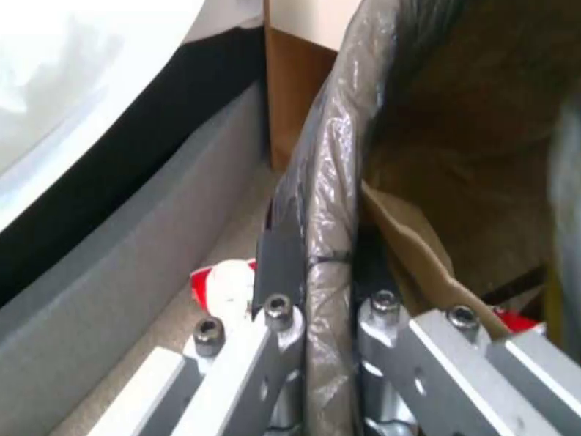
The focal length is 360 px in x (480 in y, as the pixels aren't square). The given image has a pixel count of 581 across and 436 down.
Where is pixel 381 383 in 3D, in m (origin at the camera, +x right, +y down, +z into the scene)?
(0.025, 0.035, 0.102)

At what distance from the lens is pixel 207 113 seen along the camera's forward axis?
26.54 inches

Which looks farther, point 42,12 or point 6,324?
point 6,324

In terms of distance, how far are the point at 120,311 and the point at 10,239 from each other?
20.4 centimetres

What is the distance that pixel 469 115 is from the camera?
0.696ft

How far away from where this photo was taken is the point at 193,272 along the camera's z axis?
738 millimetres

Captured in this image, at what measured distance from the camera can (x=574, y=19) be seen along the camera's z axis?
17.4 cm

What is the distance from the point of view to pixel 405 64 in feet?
0.466

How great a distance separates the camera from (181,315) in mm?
684

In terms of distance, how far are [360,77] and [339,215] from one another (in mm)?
35

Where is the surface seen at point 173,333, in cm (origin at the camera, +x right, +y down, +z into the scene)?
(-21.7, 15.9, 66.2)

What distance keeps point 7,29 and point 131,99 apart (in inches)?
5.07

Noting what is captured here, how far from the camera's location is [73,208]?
1.662ft

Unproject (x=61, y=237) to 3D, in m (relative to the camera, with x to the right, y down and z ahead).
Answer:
(-0.331, 0.021, 0.507)

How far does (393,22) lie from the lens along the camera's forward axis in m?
0.121

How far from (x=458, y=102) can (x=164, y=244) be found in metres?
0.560

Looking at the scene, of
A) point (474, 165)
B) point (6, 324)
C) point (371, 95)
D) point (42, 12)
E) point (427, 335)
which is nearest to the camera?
point (427, 335)

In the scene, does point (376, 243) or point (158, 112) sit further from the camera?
point (158, 112)

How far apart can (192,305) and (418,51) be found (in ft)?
2.061

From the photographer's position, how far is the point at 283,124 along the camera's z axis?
0.855m

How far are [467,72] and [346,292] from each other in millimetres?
138

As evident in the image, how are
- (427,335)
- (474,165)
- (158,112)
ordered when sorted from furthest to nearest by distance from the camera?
(158,112), (474,165), (427,335)

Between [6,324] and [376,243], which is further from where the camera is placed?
[6,324]
